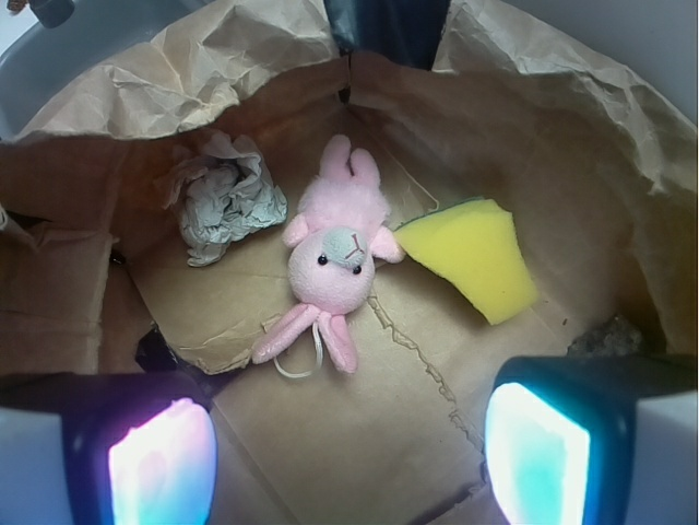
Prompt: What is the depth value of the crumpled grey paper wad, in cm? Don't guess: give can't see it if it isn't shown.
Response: 17.0 cm.

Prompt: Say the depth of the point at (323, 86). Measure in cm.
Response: 17.4 cm.

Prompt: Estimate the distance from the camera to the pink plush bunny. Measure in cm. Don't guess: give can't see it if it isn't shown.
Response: 14.7 cm.

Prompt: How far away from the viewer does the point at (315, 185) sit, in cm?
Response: 16.6 cm.

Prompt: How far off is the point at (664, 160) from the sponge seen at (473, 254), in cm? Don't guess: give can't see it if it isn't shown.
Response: 7.4 cm.

